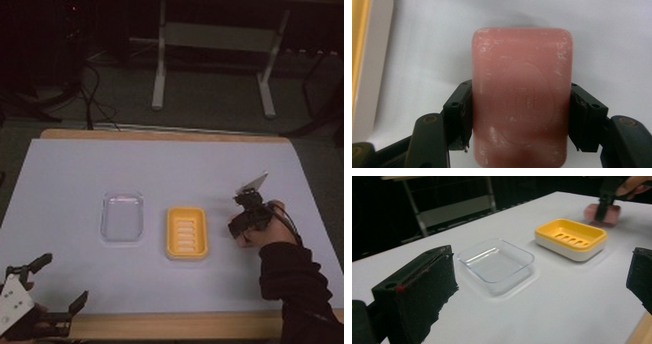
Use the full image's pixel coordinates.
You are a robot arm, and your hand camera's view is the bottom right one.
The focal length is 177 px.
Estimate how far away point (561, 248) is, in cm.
32.7
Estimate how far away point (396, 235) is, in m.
1.595
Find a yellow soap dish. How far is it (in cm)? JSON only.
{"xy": [571, 237], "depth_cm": 38.6}
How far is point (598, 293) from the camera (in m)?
0.254
